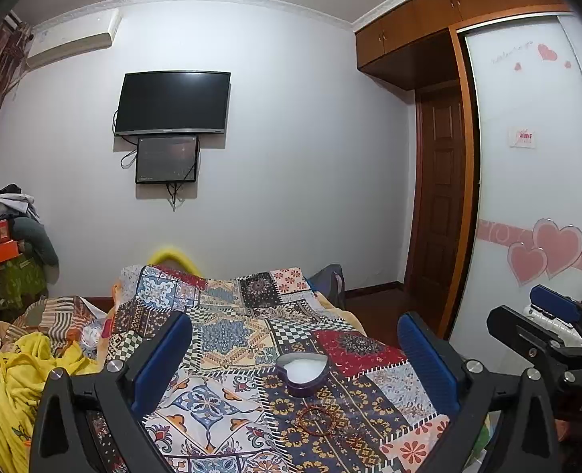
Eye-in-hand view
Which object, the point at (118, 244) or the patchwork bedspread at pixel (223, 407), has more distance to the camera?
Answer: point at (118, 244)
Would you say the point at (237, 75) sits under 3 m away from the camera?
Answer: yep
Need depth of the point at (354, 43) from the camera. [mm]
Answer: 1656
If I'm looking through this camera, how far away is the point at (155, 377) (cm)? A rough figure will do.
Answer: 7
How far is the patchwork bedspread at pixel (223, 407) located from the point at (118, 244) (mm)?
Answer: 1444
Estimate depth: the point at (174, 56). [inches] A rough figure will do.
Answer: 47
